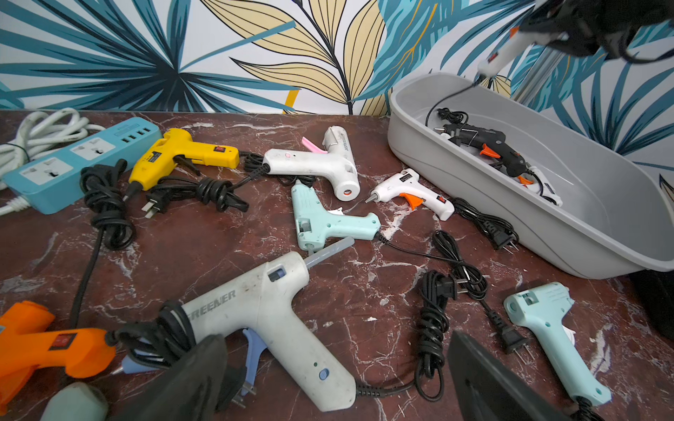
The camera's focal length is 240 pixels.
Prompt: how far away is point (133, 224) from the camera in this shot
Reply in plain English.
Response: Along the camera's viewing axis, point (133, 224) is 28.3 centimetres out.

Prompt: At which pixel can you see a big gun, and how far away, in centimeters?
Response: (263, 309), 22.1 centimetres

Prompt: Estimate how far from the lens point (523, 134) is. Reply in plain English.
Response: The depth at point (523, 134) is 55.2 centimetres.

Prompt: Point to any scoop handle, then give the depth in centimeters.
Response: I can't tell, because I don't see any scoop handle.

